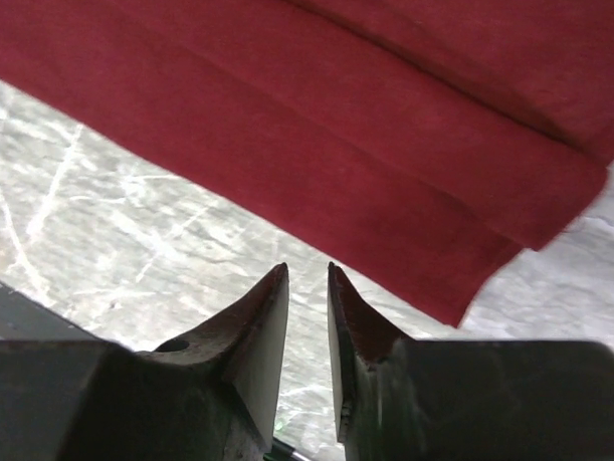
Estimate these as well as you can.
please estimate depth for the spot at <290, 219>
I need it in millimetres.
186 mm
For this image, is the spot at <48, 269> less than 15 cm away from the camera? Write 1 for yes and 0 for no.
0
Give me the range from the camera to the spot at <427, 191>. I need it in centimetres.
16 cm
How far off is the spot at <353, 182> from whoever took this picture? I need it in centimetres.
17 cm
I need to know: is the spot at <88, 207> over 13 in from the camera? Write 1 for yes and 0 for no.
0
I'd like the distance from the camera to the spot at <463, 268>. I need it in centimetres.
17 cm
